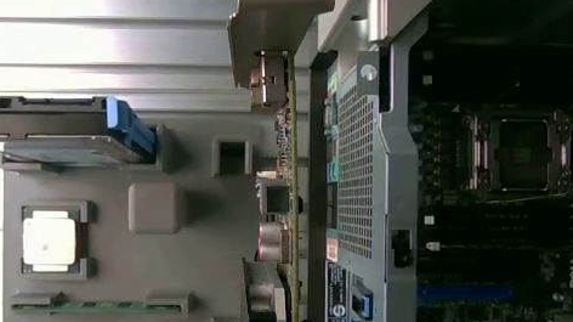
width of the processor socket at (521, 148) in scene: 0.085 meters
